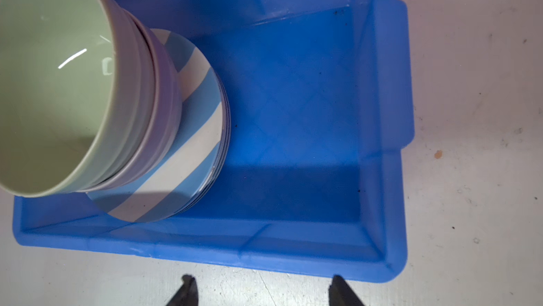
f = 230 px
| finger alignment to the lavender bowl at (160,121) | Left 84 mm, up 24 mm |
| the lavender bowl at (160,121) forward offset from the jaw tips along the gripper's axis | 126 mm |
